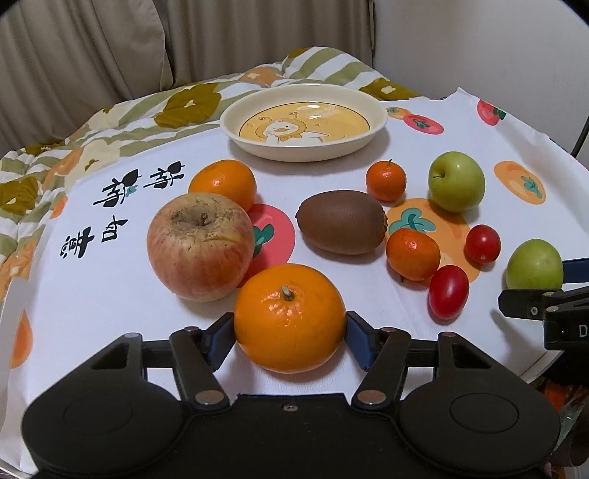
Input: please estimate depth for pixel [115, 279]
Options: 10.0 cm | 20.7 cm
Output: 20.7 cm
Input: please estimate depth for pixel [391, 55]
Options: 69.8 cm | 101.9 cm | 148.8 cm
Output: 101.9 cm
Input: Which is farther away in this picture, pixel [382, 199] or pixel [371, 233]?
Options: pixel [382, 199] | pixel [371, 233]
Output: pixel [382, 199]
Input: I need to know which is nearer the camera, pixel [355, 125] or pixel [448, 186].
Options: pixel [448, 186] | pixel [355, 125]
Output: pixel [448, 186]
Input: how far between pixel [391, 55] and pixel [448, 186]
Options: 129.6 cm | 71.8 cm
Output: 129.6 cm
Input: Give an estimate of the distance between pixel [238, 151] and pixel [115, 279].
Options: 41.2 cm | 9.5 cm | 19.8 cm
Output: 19.8 cm
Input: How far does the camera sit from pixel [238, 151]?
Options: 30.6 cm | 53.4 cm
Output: 30.6 cm
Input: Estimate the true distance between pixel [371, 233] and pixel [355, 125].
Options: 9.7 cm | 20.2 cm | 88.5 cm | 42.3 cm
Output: 20.2 cm
